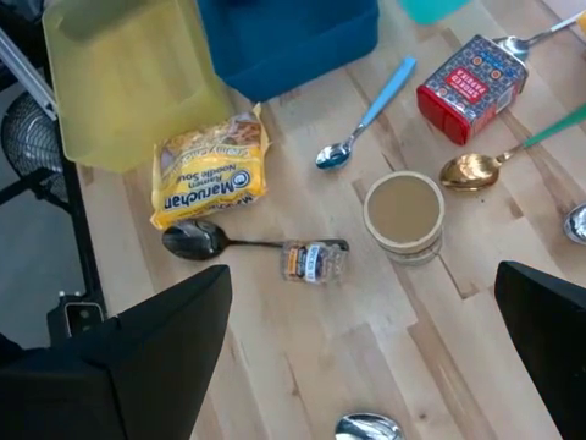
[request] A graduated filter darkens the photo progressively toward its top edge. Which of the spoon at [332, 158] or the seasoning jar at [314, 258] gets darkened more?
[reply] The spoon.
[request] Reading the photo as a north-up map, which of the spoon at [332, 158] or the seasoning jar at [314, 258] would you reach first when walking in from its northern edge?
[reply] The spoon.
